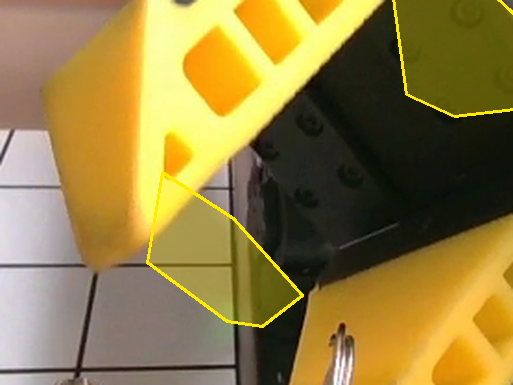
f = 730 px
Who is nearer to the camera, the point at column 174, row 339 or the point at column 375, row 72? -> The point at column 375, row 72
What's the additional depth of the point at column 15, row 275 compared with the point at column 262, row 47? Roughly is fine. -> Approximately 417 mm
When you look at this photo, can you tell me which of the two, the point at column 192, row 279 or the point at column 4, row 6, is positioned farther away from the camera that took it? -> The point at column 4, row 6
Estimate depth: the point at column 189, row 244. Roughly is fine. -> Approximately 565 mm
